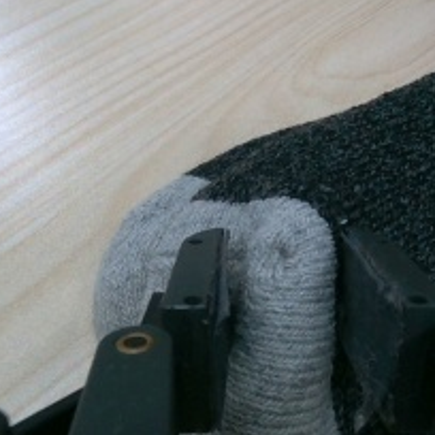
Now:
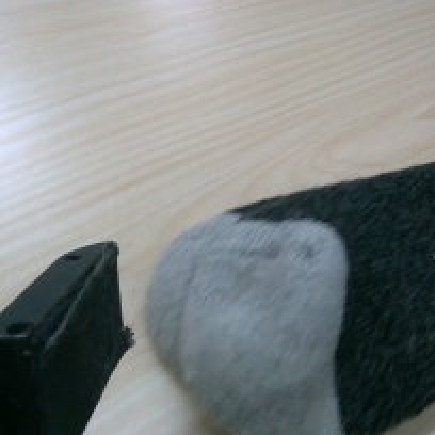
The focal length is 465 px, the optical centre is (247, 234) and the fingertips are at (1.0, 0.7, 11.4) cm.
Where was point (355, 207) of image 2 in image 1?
[347, 158]
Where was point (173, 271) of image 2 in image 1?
[121, 273]
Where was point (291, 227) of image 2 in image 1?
[259, 211]
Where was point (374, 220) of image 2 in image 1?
[375, 172]
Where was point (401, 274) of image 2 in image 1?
[419, 238]
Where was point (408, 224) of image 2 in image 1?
[424, 165]
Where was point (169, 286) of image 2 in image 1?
[118, 295]
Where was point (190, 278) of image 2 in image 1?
[143, 286]
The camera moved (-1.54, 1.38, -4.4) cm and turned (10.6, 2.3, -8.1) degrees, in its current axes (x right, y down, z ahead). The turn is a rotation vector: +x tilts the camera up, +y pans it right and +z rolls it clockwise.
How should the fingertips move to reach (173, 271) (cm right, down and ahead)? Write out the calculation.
In image 1: (121, 273)
Lens distortion: small
Without the rotation = (121, 273) rotated by (-10.6, -2.3, 8.1) degrees = (86, 342)
Shift in x = 86 − 173 = -87 px
Pixels from centre = 86 − 247 = -161 px
Depth = (focal length × move right − pixels from centre × move ahead) ÷ shift = (465 × (-1.54) − (-161) × (-4.4)) ÷ (-87) = (-716.1 − 708.4) ÷ (-87) = -1424.5 ÷ (-87) = 16.4 cm
Right of the camera = (x − centre x) × depth ÷ focal length = (173 − 247) × 16.4 ÷ 465 = -2.6 cm
Down from the camera = (y − centre y) × depth ÷ focal length = (271 − 234) × 16.4 ÷ 465 = 1.3 cm
Offset = (right, down, depth) − fingertips = (-2.6, 1.3, 16.4) − (1.0, 0.7, 11.4) = (-3.6, 0.6, 5.0) cm
If I closed now, would that point be between the fingertips? no
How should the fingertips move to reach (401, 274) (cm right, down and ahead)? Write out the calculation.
In image 1: (419, 238)
Lens distortion: small
Without the rotation = (419, 238) rotated by (-10.6, -2.3, 8.1) degrees = (393, 348)
Shift in y = 348 − 274 = 74 px
Pixels from centre = 348 − 234 = 114 px
Depth = (focal length × move down − pixels from centre × move ahead) ÷ shift = (465 × 1.38 − 114 × (-4.4)) ÷ 74 = (641.7 − (-501.6)) ÷ 74 = 1143.3 ÷ 74 = 15.4 cm
Right of the camera = (x − centre x) × depth ÷ focal length = (401 − 247) × 15.4 ÷ 465 = 5.1 cm
Down from the camera = (y − centre y) × depth ÷ focal length = (274 − 234) × 15.4 ÷ 465 = 1.3 cm
Offset = (right, down, depth) − fingertips = (5.1, 1.3, 15.4) − (1.0, 0.7, 11.4) = (4.1, 0.6, 4.0) cm
If I closed now, would that point be between the fingertips? no
